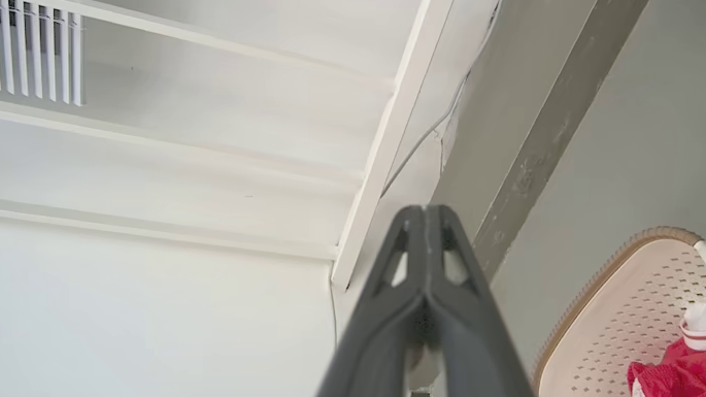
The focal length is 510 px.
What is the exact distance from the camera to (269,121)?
1.115 meters

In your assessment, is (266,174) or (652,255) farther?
(266,174)

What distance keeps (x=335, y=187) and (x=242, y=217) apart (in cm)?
20.4

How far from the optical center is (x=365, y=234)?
3.361 feet

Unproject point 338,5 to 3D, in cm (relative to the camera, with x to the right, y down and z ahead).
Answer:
(-2.6, -37.6, 97.8)

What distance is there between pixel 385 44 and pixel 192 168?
46.1 cm

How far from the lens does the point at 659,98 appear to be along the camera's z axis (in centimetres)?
58.8

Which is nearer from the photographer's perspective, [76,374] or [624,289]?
[624,289]

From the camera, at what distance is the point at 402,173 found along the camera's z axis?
1.151m

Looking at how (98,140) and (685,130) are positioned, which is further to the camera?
(98,140)

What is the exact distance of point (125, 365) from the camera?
971mm

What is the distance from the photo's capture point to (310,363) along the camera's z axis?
1059mm

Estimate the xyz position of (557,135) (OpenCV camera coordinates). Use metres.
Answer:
(0.318, -0.098, 0.753)

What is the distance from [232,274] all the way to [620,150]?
0.749 metres

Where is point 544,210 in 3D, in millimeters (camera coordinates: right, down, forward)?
(313, 20, 796)

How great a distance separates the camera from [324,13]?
0.984 metres

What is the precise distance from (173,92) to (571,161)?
2.579 ft

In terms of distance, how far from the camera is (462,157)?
990 mm

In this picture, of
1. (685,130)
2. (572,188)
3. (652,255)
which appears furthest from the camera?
(572,188)

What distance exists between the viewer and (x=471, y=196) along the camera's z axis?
3.001ft

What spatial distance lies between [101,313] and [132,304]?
52 mm

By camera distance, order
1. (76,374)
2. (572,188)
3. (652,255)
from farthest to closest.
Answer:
(76,374), (572,188), (652,255)

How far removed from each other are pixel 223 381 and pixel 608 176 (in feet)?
2.590
